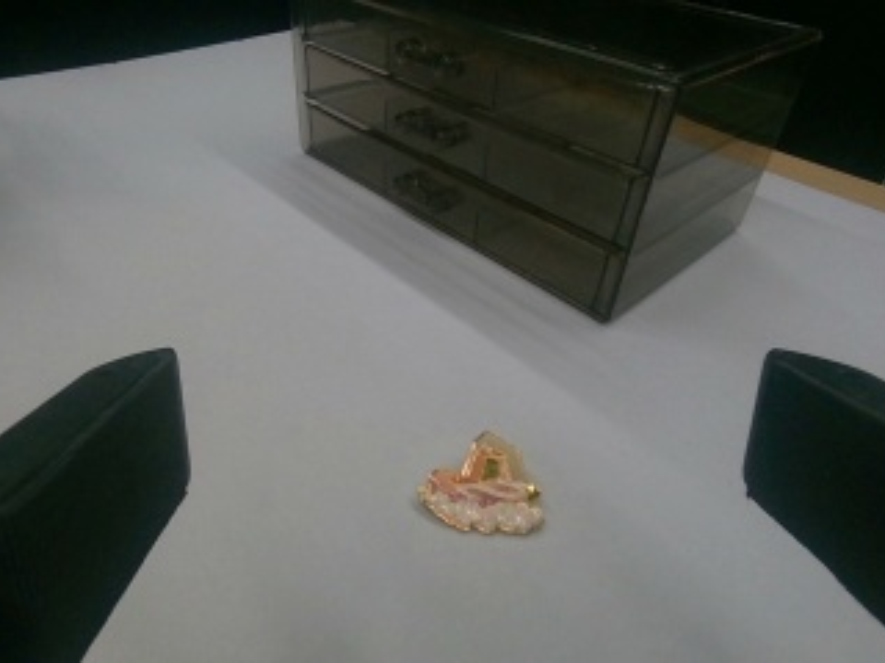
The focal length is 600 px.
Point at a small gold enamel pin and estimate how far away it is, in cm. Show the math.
Position in the image: (479, 498)
Endpoints: (452, 524), (523, 471)
Apparent span = sqrt((523 - 452)^2 + (524 - 471)^2) = 89 px
True span ≈ 2.8 cm
Distance from the camera = focal length * true span / apparent span = 600 * 2.8 / 89 = 18.9 cm
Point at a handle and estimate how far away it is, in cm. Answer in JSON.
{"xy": [446, 131], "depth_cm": 28.7}
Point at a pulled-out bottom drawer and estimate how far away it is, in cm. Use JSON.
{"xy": [532, 244], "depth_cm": 27.5}
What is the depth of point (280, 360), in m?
0.24
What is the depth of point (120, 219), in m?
0.32
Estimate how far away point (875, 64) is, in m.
1.36
